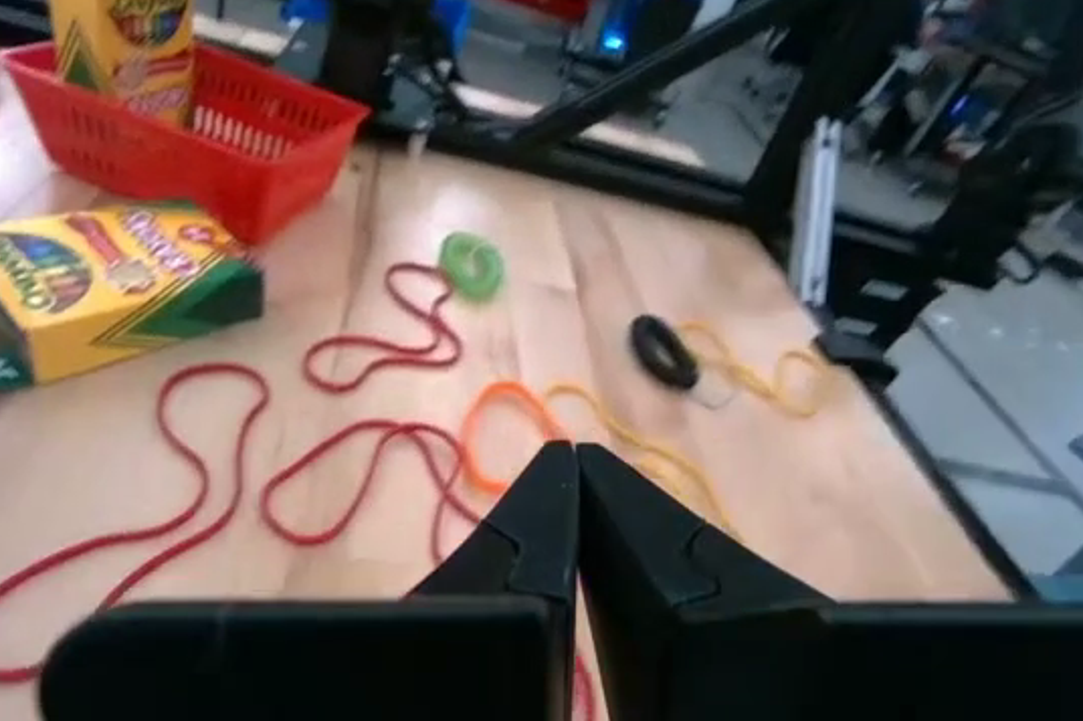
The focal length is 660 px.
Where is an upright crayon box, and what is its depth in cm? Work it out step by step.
Pixel: (122, 43)
Edge pixels: (57, 60), (192, 60)
Apparent size = 192 − 57 = 135 px
Actual size ≈ 7.3 cm
Distance from the camera = focal length × actual size / apparent size = 660 × 7.3 / 135 = 35.7 cm
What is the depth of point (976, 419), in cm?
222.9
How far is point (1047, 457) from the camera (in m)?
2.160
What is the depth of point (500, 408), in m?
0.314
